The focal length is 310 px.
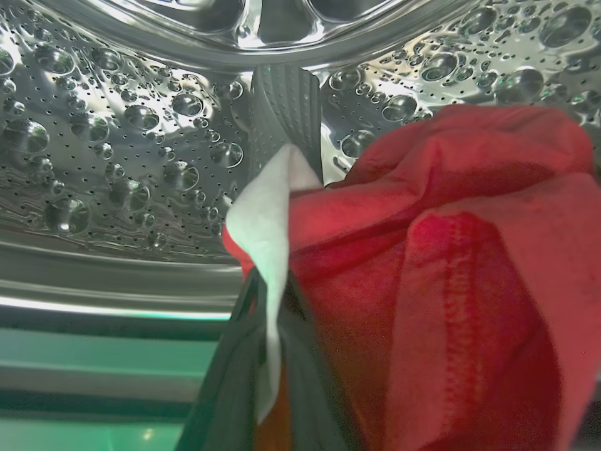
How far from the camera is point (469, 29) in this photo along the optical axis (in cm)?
23.3

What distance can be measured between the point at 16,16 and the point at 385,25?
0.909 ft

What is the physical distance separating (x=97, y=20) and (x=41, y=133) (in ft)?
0.358

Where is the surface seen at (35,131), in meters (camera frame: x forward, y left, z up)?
(0.183, 0.176, 0.064)

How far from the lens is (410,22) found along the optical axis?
0.250m

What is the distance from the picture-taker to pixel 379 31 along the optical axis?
258mm

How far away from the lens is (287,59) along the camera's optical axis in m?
0.273

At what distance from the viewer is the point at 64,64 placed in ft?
0.681

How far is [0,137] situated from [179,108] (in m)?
0.123

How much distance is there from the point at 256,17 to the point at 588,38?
0.735 feet

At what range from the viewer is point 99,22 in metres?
0.226

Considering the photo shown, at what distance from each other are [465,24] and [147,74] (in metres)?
0.247

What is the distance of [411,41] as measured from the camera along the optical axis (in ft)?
0.829

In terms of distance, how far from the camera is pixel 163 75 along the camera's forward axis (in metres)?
0.247

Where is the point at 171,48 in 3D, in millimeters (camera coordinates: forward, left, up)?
(253, 110, 152)

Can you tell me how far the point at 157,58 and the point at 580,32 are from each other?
0.293 m

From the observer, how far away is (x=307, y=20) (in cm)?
26.0

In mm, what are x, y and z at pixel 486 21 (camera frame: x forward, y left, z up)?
(226, -130, 143)
